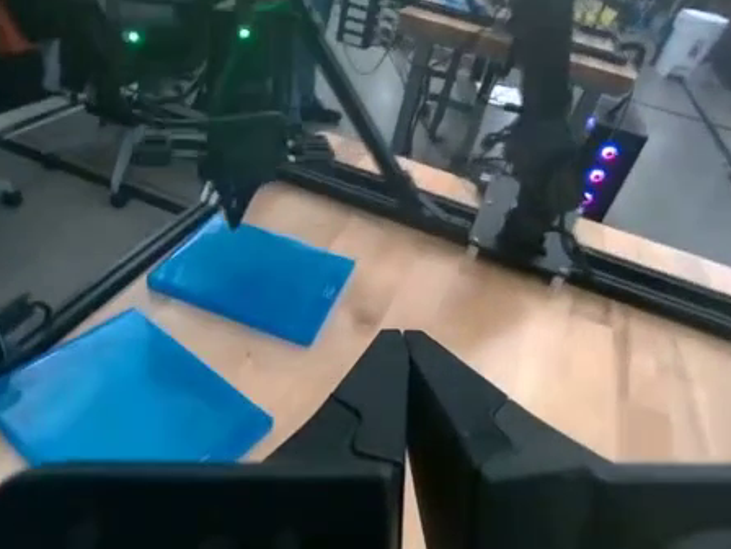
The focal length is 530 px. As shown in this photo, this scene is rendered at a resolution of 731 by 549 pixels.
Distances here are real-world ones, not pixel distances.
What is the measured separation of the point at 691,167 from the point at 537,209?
3.576 meters

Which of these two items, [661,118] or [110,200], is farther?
[661,118]

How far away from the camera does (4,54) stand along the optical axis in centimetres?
201.1

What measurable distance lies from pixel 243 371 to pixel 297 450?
39.8cm

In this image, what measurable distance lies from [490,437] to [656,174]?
378.5 cm

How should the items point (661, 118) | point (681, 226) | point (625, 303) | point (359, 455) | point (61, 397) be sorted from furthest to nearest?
1. point (661, 118)
2. point (681, 226)
3. point (625, 303)
4. point (61, 397)
5. point (359, 455)

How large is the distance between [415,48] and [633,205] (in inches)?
69.16

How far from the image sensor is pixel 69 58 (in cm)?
156.9

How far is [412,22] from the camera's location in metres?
1.727

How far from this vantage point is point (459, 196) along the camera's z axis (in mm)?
753

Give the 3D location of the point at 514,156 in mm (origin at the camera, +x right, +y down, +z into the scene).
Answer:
(170, -135, 607)

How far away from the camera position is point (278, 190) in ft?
2.247

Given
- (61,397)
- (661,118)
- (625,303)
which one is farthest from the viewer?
(661,118)

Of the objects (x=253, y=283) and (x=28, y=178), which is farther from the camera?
(x=28, y=178)

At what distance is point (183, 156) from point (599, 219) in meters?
2.539

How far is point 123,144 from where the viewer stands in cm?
208.0

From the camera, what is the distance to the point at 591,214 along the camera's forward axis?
2.652m

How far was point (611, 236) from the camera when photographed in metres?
0.754

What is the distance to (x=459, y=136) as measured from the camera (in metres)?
2.694

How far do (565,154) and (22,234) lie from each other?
1.748 m

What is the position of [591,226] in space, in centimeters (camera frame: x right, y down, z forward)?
(32.5, -6.9, 76.6)

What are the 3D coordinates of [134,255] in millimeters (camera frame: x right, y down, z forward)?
(-232, -19, 524)
